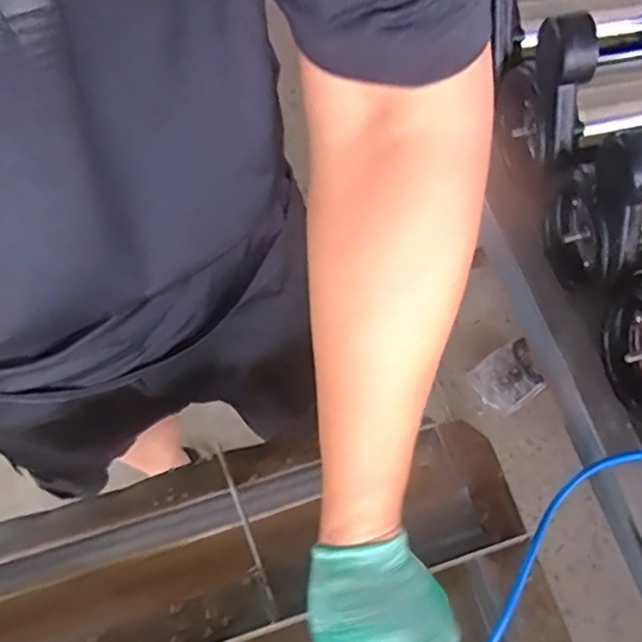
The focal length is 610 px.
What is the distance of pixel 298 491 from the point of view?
21.23 inches

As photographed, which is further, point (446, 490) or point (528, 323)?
point (528, 323)

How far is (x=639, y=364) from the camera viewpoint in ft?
1.598

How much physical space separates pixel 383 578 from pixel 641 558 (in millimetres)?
249

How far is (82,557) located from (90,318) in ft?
0.864

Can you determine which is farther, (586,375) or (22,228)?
(586,375)

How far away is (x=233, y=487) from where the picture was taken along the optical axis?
0.496 m

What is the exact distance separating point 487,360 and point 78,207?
3.971 ft

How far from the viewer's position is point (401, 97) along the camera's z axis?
29.0cm

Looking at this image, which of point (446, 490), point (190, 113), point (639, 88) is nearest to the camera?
point (190, 113)

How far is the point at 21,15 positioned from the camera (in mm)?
225

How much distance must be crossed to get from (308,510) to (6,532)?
305mm

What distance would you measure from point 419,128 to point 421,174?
20mm

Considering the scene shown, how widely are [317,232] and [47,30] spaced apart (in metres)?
0.148

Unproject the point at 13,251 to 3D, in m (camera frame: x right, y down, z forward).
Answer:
(-0.135, -0.027, 0.313)

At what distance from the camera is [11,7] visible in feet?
0.730

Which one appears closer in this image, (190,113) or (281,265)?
(190,113)

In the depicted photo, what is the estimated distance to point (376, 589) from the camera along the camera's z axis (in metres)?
0.336

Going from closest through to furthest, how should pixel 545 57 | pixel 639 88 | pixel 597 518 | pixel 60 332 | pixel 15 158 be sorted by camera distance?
pixel 15 158 < pixel 60 332 < pixel 545 57 < pixel 639 88 < pixel 597 518

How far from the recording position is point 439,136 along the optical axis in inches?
11.40

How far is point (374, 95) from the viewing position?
0.296m

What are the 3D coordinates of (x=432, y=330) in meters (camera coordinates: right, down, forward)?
(0.060, 0.006, 0.318)

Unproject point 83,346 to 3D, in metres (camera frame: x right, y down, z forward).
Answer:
(-0.163, 0.023, 0.470)
